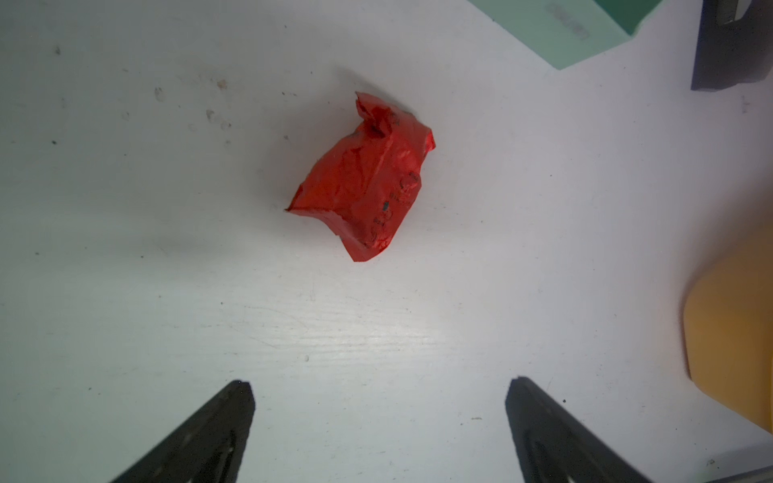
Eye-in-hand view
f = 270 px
To point straight at the red bag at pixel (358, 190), the robot's hand shifts in its camera picture up.
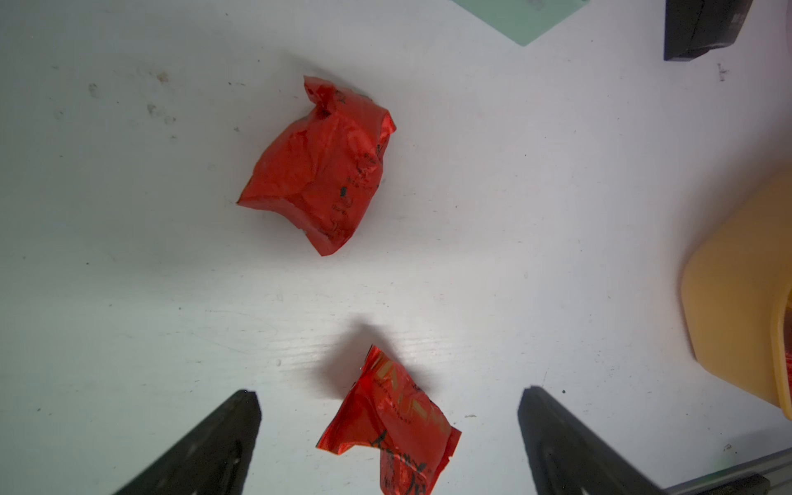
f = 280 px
To point straight at the red packet at pixel (389, 416), the robot's hand shifts in its camera picture down.
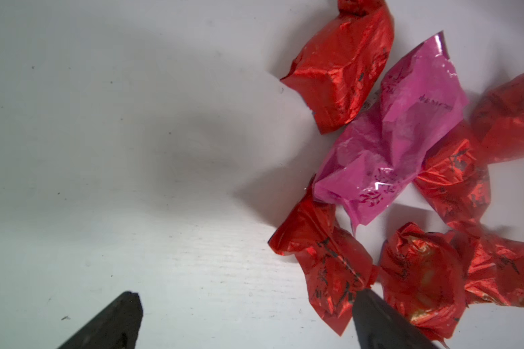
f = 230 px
To point straight at the red packet at pixel (339, 64), the robot's hand shifts in its camera picture up.
